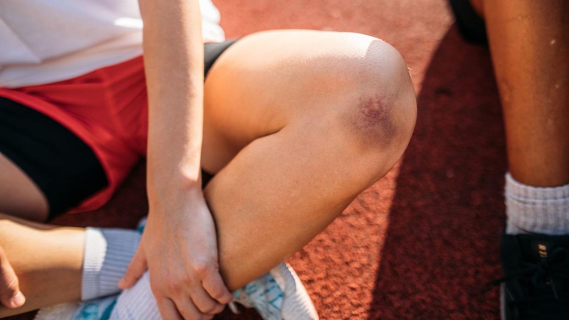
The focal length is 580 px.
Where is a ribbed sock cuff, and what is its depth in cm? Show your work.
Location: (106, 260)
Opposite edges: (87, 299), (120, 229)
Size in the image = √((120 − 87)² + (299 − 229)²) = 77 px
Real size ≈ 8.5 cm
Distance from the camera = focal length × real size / size in the image = 580 × 8.5 / 77 = 64.0 cm
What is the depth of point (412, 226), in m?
0.713
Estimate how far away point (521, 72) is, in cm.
62.0
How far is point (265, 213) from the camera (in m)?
0.522
